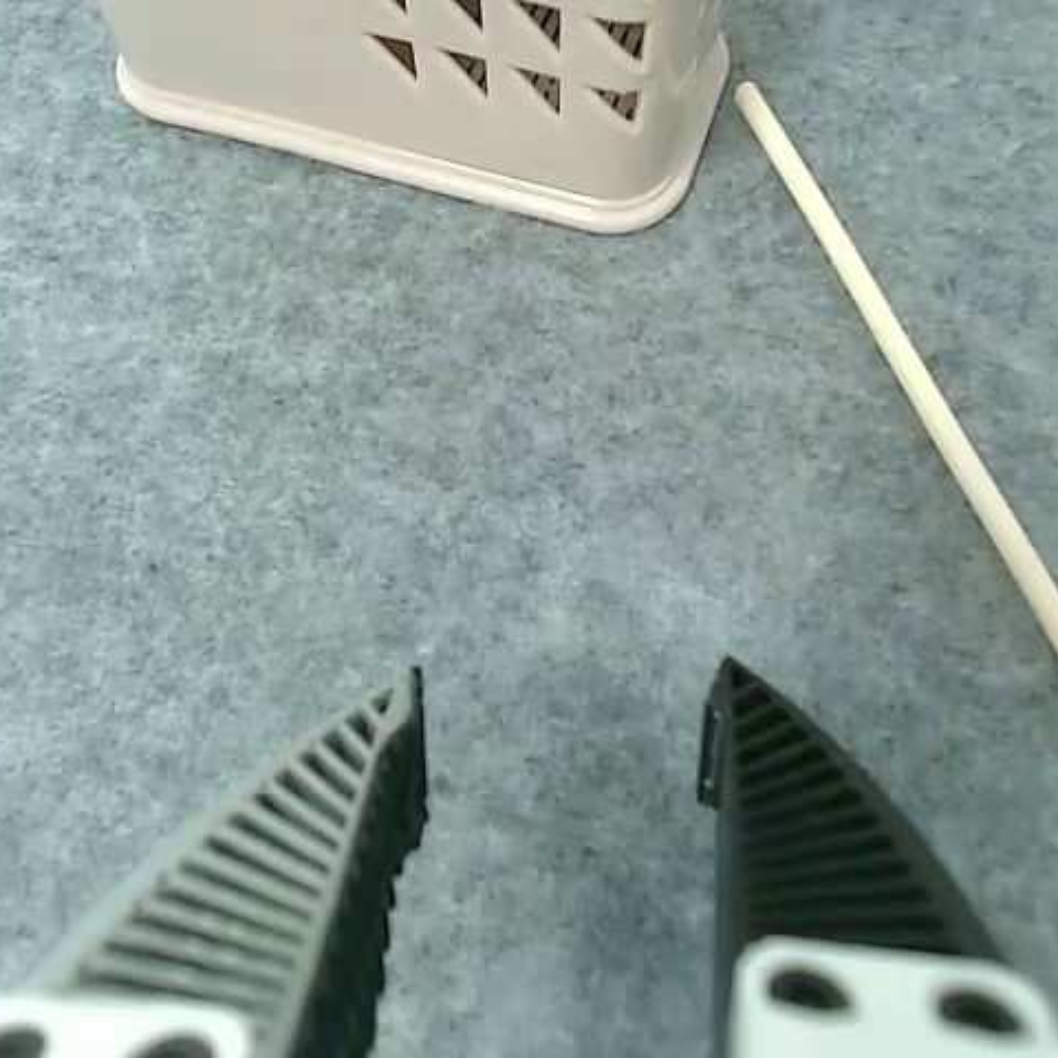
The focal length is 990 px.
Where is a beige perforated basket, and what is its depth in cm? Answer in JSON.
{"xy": [565, 111], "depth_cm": 20.8}
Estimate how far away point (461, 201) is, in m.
0.234
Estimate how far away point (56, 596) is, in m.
0.201
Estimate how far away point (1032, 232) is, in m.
0.220
